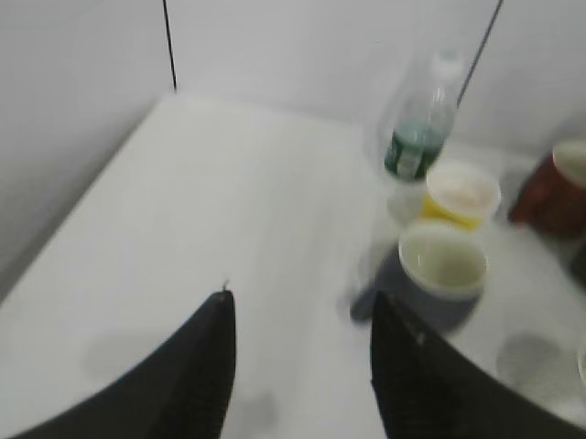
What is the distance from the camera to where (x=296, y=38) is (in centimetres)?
56.3

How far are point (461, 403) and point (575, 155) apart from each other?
1.756 feet

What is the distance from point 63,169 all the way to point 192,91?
217mm

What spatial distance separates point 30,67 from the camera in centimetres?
41.9

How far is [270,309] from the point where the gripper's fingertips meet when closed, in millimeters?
304

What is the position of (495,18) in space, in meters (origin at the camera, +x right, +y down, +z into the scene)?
(0.227, -0.209, 0.510)

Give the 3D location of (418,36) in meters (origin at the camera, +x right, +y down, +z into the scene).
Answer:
(0.149, -0.199, 0.537)

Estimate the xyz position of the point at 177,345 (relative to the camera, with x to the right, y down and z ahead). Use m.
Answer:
(-0.023, 0.028, 0.089)

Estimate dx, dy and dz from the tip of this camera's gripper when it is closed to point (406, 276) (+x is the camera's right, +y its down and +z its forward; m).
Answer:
(0.089, 0.023, 0.245)

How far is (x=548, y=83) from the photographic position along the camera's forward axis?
553mm

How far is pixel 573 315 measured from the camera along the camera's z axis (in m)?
0.449

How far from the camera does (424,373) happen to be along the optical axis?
3.12 inches

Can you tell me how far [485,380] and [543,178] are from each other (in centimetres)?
47.7

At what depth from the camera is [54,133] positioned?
0.475 metres

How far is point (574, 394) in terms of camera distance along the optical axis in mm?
298

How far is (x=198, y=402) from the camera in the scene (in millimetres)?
81

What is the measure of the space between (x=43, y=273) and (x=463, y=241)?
1.256 ft

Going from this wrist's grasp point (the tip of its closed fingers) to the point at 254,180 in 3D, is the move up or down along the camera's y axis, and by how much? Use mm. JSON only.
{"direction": "up", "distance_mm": 64}

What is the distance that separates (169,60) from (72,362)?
0.407 m

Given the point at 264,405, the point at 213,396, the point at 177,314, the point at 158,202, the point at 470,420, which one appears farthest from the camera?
the point at 158,202

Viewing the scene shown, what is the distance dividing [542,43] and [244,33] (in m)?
0.351

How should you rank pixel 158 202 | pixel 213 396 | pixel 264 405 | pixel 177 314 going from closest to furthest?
pixel 213 396, pixel 264 405, pixel 177 314, pixel 158 202

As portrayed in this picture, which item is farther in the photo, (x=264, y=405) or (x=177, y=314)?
(x=177, y=314)

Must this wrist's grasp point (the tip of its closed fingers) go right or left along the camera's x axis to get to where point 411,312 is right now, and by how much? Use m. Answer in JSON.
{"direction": "right", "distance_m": 0.024}

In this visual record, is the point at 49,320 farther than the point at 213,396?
Yes

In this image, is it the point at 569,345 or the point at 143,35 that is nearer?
the point at 569,345

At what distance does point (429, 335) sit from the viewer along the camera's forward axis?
9.3 centimetres
